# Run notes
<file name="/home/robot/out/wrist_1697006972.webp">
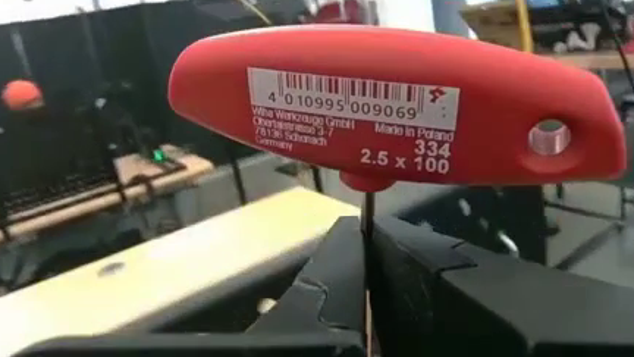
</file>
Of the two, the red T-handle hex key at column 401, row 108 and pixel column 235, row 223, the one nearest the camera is the red T-handle hex key at column 401, row 108.
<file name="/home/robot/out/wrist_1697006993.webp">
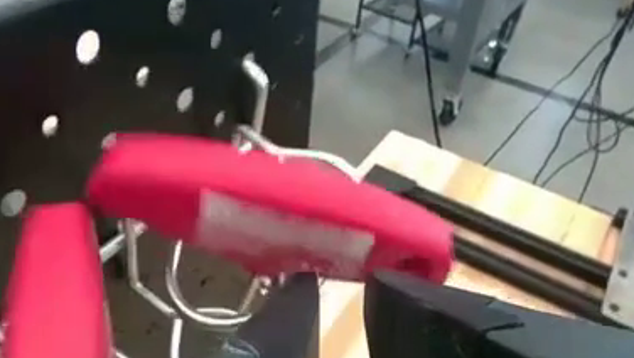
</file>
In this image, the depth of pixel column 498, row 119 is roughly 234 cm.
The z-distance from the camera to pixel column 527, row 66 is 270 cm.
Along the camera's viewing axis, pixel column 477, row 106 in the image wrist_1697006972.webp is 9 cm out.
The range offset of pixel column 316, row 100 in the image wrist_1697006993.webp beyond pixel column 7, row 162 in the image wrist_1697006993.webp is 229 cm.
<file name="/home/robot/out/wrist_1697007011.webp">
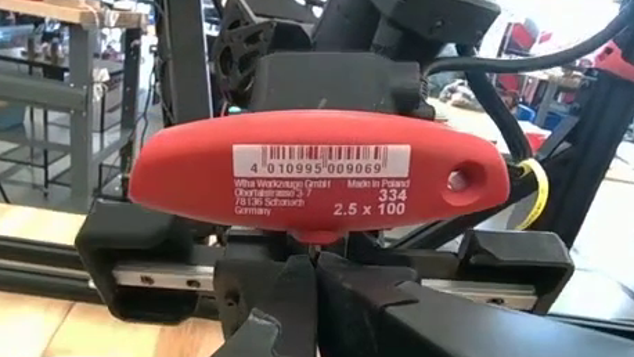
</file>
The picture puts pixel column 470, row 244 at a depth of 17 cm.
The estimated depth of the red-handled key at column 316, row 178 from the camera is 9 cm.
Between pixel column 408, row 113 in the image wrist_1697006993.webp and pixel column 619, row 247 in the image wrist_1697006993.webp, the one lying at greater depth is pixel column 408, row 113 in the image wrist_1697006993.webp.
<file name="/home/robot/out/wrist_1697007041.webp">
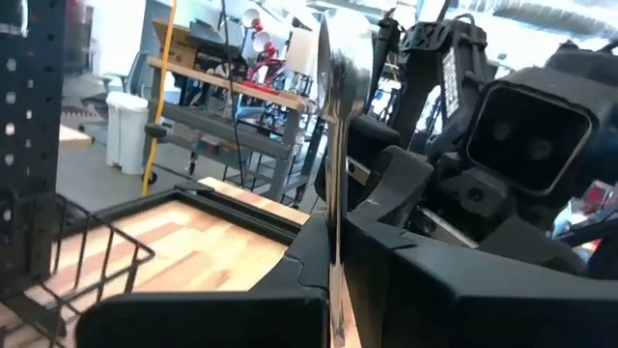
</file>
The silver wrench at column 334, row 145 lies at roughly 10 cm from the camera.
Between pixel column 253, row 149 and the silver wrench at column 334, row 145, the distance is 219 cm.
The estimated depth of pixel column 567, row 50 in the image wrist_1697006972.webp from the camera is 208 cm.
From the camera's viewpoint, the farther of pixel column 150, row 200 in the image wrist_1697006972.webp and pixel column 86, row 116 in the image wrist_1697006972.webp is pixel column 150, row 200 in the image wrist_1697006972.webp.
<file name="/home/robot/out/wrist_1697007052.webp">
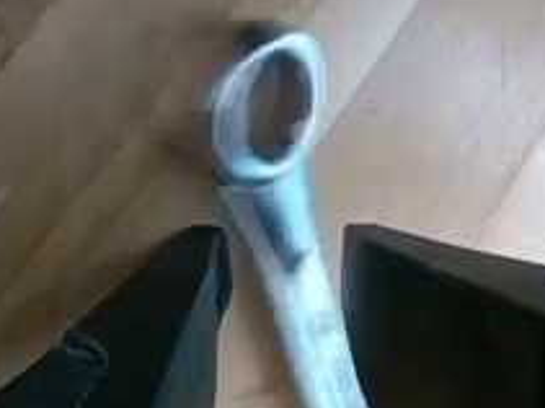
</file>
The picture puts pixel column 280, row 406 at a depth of 13 cm.
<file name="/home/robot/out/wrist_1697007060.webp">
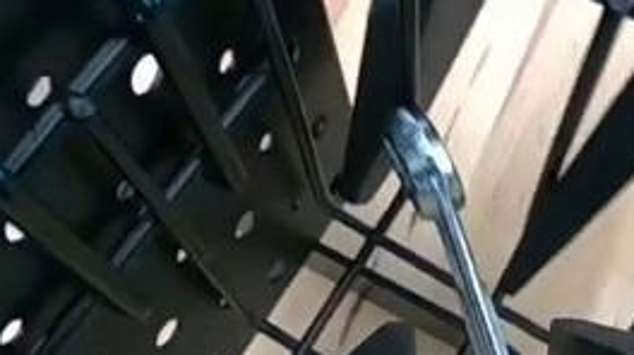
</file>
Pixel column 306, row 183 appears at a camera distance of 20 cm.
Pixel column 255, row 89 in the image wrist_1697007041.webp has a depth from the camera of 206 cm.
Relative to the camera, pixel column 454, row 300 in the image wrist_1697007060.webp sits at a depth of 21 cm.
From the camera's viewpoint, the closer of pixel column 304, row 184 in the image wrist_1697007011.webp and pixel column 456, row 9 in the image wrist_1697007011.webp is pixel column 304, row 184 in the image wrist_1697007011.webp.
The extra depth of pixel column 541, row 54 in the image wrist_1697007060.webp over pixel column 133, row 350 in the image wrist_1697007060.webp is 8 cm.
